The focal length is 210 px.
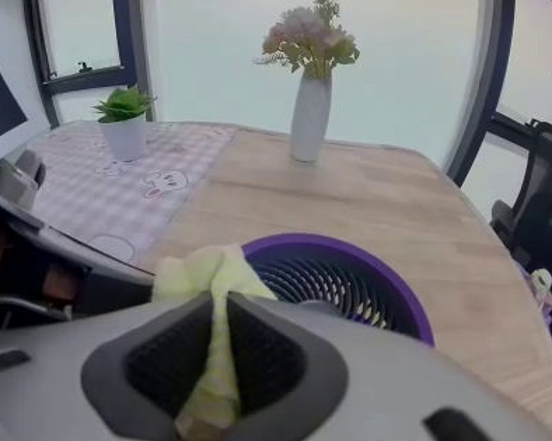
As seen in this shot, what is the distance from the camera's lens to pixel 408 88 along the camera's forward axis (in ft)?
2.637

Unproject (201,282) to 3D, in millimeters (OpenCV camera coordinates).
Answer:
(-44, 38, 121)

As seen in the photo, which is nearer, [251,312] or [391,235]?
[251,312]

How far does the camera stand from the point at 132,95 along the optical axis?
0.325 m

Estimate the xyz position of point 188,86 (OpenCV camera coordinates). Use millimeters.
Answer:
(-419, -684, 871)

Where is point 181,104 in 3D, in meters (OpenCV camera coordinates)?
(-0.484, -0.621, 0.938)

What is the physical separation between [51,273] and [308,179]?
39.6 cm

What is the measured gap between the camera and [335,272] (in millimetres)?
176

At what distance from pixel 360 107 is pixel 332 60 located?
680 millimetres

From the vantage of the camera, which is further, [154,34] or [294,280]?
[154,34]

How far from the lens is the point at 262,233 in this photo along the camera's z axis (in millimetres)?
288

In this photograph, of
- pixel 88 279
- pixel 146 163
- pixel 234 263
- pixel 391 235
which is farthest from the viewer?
pixel 146 163

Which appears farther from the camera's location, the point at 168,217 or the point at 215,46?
the point at 215,46

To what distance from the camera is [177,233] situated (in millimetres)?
262

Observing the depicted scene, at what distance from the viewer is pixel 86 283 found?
2.47 inches

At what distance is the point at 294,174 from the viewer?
1.359ft

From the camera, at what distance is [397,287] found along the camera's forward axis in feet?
0.488

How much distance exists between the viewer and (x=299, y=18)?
0.818 ft

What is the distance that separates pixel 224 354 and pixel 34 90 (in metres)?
1.916

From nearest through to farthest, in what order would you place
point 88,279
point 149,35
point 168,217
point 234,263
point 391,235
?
1. point 88,279
2. point 234,263
3. point 168,217
4. point 391,235
5. point 149,35

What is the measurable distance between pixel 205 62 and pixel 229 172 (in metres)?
0.800

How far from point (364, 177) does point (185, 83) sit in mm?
967

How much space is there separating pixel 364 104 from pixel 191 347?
1072 mm
